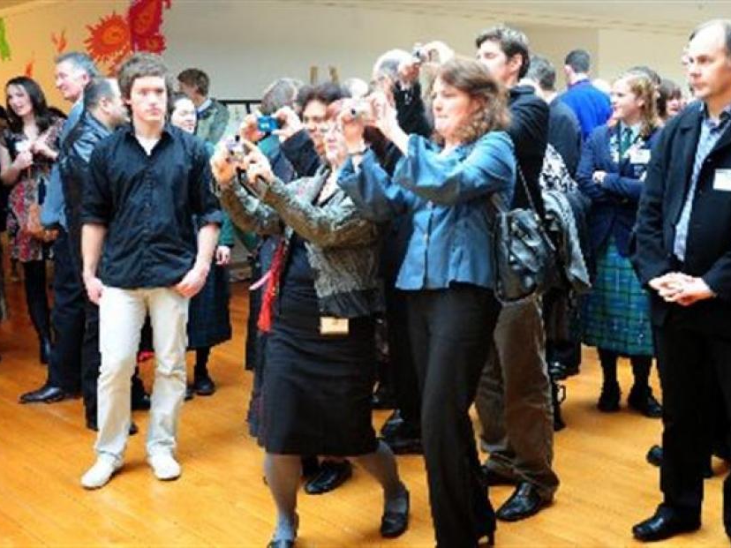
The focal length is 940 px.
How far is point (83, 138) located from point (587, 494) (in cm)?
240

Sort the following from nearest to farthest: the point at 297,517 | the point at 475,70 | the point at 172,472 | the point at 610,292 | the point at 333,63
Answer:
the point at 475,70
the point at 297,517
the point at 172,472
the point at 610,292
the point at 333,63

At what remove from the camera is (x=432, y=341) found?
2.47 meters

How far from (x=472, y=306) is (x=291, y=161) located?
918 millimetres

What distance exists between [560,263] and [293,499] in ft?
3.77

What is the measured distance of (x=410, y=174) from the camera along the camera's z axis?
7.61ft

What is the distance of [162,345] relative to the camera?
3.46m

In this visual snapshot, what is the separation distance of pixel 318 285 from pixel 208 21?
6.28 metres

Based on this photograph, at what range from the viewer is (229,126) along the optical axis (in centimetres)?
787

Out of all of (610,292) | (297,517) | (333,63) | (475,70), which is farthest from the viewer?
(333,63)

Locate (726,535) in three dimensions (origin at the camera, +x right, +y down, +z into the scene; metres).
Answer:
(1.11, 0.81, 2.89)

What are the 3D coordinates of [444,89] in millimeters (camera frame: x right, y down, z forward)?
(206, -480, 2454)

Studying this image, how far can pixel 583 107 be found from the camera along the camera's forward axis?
581 centimetres

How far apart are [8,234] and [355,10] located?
507cm

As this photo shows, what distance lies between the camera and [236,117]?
8409 millimetres

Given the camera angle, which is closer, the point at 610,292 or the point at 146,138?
the point at 146,138

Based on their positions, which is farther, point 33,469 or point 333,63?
point 333,63

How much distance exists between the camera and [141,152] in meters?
3.36

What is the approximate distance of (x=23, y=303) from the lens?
7125 millimetres

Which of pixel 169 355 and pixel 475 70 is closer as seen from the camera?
pixel 475 70

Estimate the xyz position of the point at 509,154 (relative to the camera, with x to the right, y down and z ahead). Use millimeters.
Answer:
(374, -309, 2442)

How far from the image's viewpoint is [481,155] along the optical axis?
238 centimetres

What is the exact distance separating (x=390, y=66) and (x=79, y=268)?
1800mm
